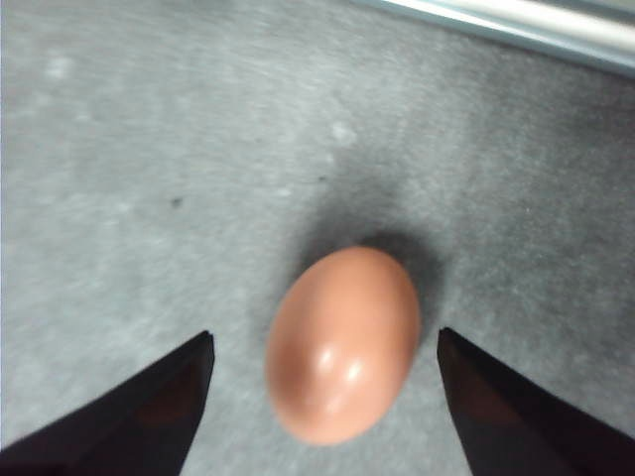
Question: How far is the egg from the tool's pointing line, up or down, in the wrist camera image (centimeters)? Digits only. Count up as positive.
Answer: 0.2

